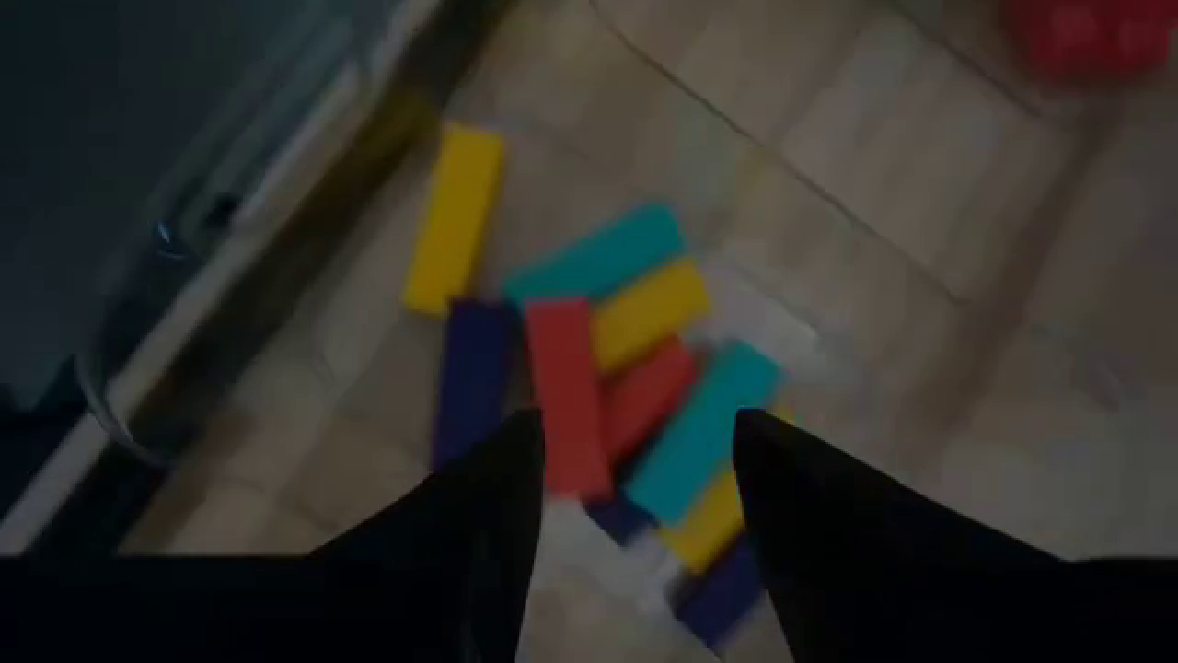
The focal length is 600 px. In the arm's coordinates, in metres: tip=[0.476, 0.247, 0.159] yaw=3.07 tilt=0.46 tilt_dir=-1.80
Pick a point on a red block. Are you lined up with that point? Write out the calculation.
Red block: pixel (578, 477)
Spot straight below the gripper: (599, 420)
Offset right in the picture ≈ -0.007 m
Offset up in the picture ≈ -0.022 m
Picture right, in the arm's axes = (cos(yaw), sin(yaw)) = (cos(3.07), sin(3.07)) = (-0.997, 0.072)
Picture up, in the arm's axes = (-sin(yaw), cos(yaw)) = (-0.072, -0.997)
Move = offset right * picture right + offset up * picture up = -0.007 * (-0.997, 0.072) + (-0.022) * (-0.072, -0.997) = (0.009, 0.021) m
New position = tip + move = (0.476, 0.247) + (0.009, 0.021) = (0.485, 0.268) m
Length of the move = sqrt(0.009^2 + 0.021^2) = 0.023 m
Lined up (within 0.02 m)? 0.023 >= 0.02, so no
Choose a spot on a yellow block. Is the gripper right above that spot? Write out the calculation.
Yellow block: pixel (468, 168)
Spot straight below the gripper: (599, 420)
Offset right in the picture ≈ -0.050 m
Offset up in the picture ≈ 0.098 m
Picture right, in the arm's axes = (cos(yaw), sin(yaw)) = (cos(3.07), sin(3.07)) = (-0.997, 0.072)
Picture up, in the arm's axes = (-sin(yaw), cos(yaw)) = (-0.072, -0.997)
Move = offset right * picture right + offset up * picture up = -0.050 * (-0.997, 0.072) + 0.098 * (-0.072, -0.997) = (0.043, -0.101) m
New position = tip + move = (0.476, 0.247) + (0.043, -0.101) = (0.519, 0.146) m
Length of the move = sqrt(0.043^2 + (-0.101)^2) = 0.110 m
Lined up (within 0.02 m)? 0.110 >= 0.02, so no
